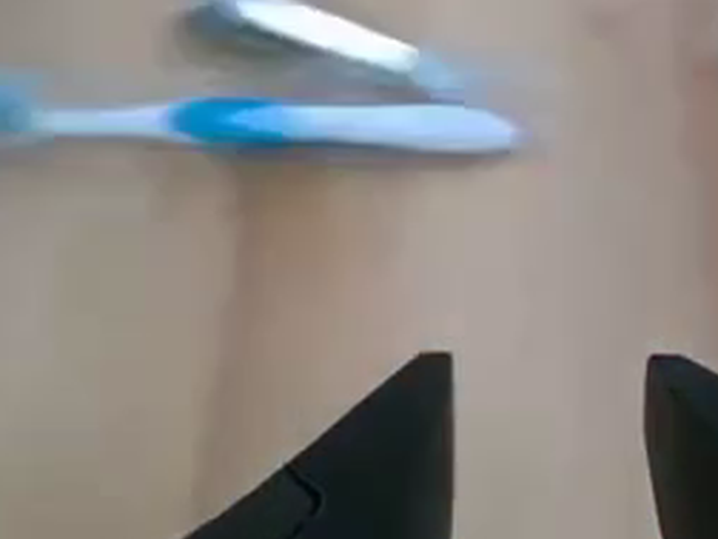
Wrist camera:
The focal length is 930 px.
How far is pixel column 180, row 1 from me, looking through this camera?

~269 millimetres

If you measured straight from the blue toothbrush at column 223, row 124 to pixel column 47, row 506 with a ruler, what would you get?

~100 millimetres

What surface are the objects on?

A light brown, wood-like surface

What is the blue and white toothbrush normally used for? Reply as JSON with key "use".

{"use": "cleaning teeth"}

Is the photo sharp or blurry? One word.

Blurry

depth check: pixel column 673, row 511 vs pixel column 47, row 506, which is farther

pixel column 47, row 506

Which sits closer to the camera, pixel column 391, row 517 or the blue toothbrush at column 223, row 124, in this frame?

pixel column 391, row 517

